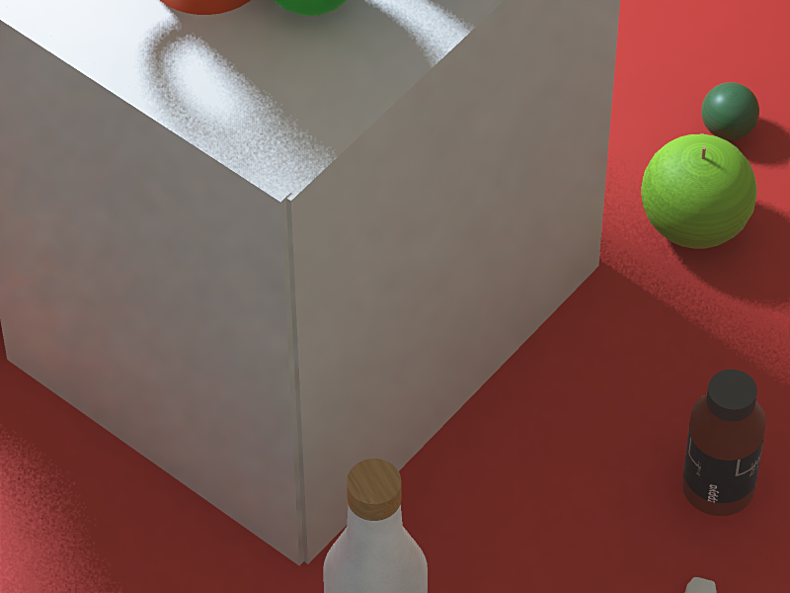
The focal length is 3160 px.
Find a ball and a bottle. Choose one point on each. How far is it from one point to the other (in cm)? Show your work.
Ball: pixel (730, 111), depth ≈ 215.1 cm
Bottle: pixel (724, 445), depth ≈ 193.7 cm
Gap across the image ≈ 21.9 cm
Depth gap = 215.1 - 193.7 = 21.4 cm
Distance = √(gap across the image² + depth gap²) = √(21.9² + 21.4²) = 30.6 cm
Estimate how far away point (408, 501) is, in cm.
200.5
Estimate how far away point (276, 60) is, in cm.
174.2
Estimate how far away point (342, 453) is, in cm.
192.6
